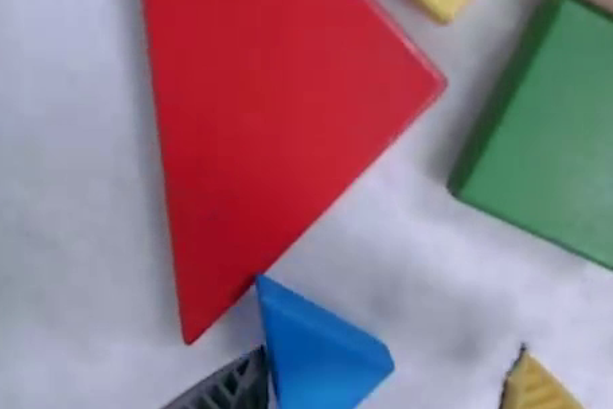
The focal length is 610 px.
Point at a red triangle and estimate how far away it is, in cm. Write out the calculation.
Location: (257, 104)
Opposite edges: (160, 142), (425, 109)
Apparent size = sqrt((425 - 160)**2 + (142 - 109)**2) = 267 px
Actual size ~ 4.5 cm
Depth = focal length * actual size / apparent size = 610 * 4.5 / 267 = 10.3 cm
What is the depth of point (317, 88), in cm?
10.1
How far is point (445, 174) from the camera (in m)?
0.12
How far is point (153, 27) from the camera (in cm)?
9.8
